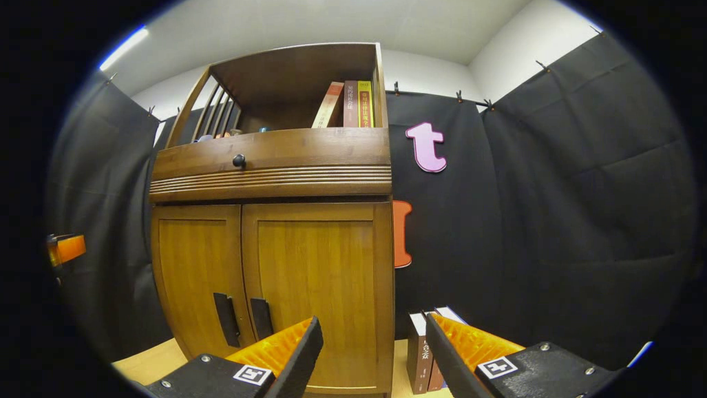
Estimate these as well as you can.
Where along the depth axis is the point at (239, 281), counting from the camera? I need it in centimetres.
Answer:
about 35.0 centimeters
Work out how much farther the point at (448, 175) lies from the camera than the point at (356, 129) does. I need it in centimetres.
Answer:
about 56.7 centimeters
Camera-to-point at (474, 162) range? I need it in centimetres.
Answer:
about 98.4 centimeters
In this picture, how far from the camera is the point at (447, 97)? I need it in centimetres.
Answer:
about 108.9 centimeters
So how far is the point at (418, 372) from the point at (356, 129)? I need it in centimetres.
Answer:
about 66.0 centimeters
